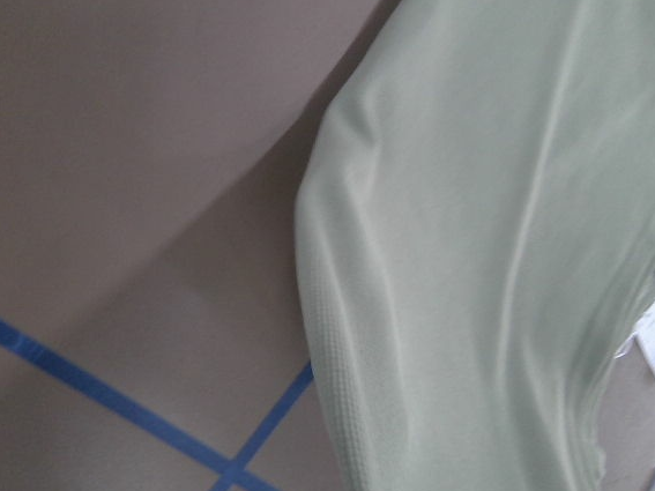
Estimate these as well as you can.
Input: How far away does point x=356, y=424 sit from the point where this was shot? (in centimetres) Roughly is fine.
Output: 18 cm
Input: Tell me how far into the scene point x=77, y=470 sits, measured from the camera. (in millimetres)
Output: 272 mm
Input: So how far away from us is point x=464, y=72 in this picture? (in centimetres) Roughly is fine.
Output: 35 cm
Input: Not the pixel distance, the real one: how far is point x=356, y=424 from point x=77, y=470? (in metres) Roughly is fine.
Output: 0.17 m
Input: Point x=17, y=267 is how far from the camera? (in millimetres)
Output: 250 mm
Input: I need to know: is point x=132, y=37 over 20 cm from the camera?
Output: Yes
